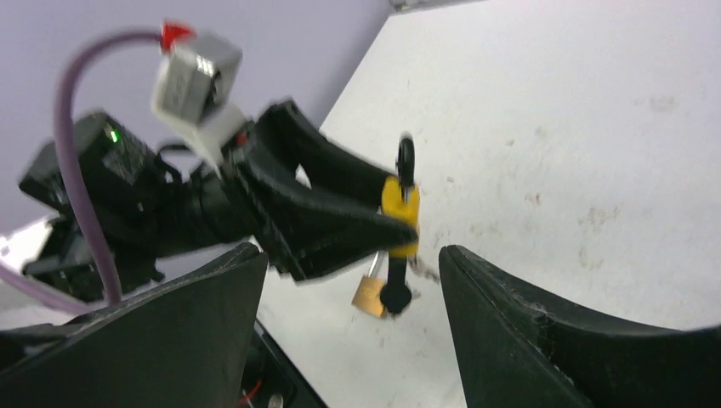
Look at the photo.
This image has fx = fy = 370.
The direct distance between pixel column 478, row 291 and the inserted key at pixel column 395, row 296 works out to 6.0 inches.
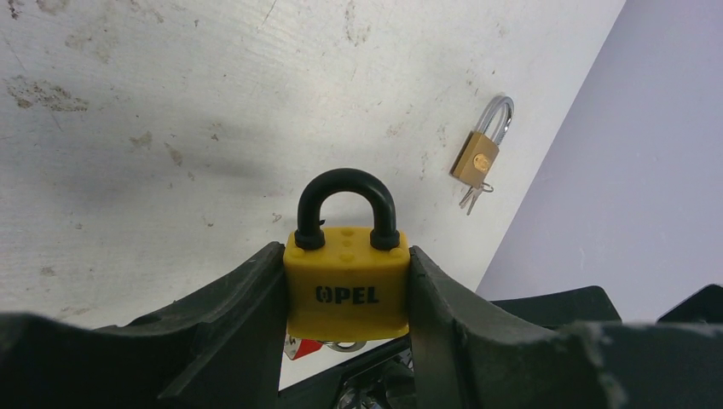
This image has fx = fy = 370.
The direct distance between pixel column 494, row 158 and the yellow OPEL padlock at pixel column 345, row 294 works out to 13.5 inches.
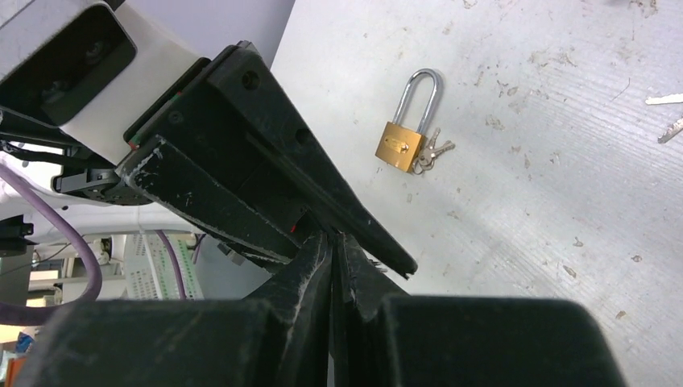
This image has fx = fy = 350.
The direct distance between pixel column 210, row 329 and the keys at pixel column 433, row 151 works out to 14.8 inches.
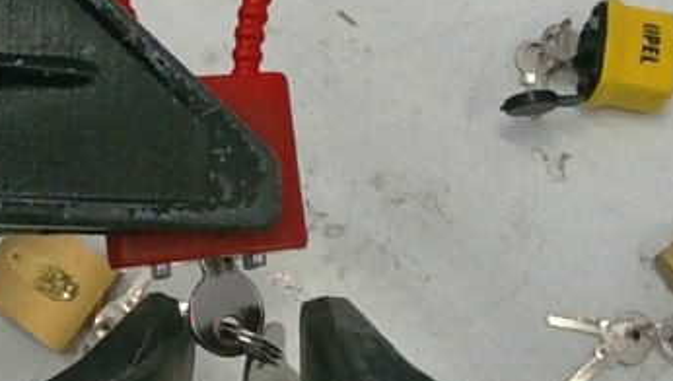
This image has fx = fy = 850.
The direct distance between pixel column 635, row 166 and the yellow padlock at pixel column 629, row 53 works out to 2.0 inches.
